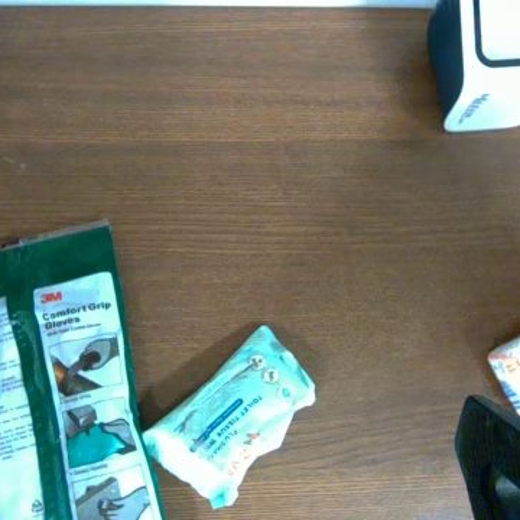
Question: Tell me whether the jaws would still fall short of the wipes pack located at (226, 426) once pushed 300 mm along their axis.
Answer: no

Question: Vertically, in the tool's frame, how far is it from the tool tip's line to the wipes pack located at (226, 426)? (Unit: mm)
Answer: down 169

